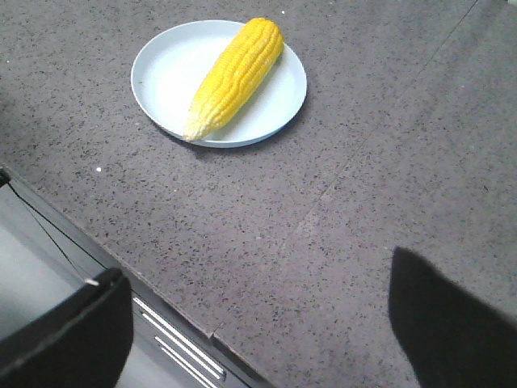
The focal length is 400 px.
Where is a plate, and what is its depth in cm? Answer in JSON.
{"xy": [171, 66], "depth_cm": 45.1}
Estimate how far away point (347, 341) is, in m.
0.306
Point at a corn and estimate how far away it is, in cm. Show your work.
Pixel: (248, 58)
Edges: (212, 69), (250, 95)
Apparent span = sqrt((250 - 212)^2 + (95 - 69)^2) = 46 px
Real span: about 4.5 cm
Depth = focal length * real span / apparent span = 400 * 4.5 / 46 = 39.1 cm
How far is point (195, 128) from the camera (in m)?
0.361
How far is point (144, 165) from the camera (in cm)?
37.6
